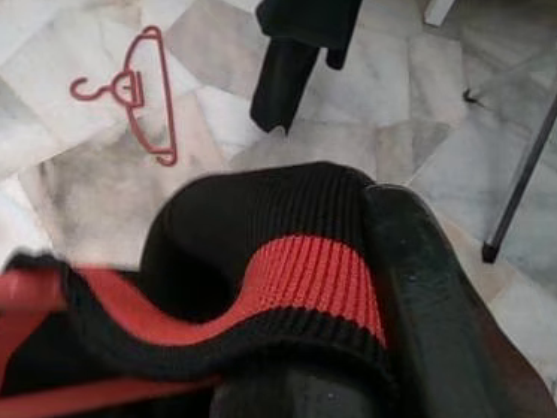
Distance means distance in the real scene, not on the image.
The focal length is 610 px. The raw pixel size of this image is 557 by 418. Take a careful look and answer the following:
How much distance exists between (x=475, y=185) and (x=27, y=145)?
802mm

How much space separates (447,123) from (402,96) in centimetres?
10.4

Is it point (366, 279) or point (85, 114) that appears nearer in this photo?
point (366, 279)

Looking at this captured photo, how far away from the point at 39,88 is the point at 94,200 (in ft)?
0.832

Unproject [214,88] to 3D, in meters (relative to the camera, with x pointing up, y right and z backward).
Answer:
(0.227, -0.122, -1.135)

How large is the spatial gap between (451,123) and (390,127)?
0.449 feet

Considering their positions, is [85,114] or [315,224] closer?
[315,224]

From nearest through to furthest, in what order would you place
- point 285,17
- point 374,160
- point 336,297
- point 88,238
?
point 336,297, point 285,17, point 88,238, point 374,160

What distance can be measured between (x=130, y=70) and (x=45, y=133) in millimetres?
209

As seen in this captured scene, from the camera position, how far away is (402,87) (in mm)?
1253

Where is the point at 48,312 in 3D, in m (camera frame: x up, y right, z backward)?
(-0.021, -0.047, -0.120)

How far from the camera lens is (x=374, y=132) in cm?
116.4

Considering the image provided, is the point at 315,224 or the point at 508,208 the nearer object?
the point at 315,224

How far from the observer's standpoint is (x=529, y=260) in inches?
42.14

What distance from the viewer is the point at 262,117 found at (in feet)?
3.240

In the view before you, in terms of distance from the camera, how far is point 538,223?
112.5 centimetres

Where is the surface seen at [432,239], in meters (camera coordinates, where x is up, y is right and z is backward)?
(-0.004, 0.019, -0.075)

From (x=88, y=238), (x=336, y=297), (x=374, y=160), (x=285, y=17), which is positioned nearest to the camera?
(x=336, y=297)

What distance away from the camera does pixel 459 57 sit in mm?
1349

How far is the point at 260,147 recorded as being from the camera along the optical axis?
1083 millimetres

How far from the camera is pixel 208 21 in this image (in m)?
1.235

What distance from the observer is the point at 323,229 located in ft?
0.236

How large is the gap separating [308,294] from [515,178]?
1.009m
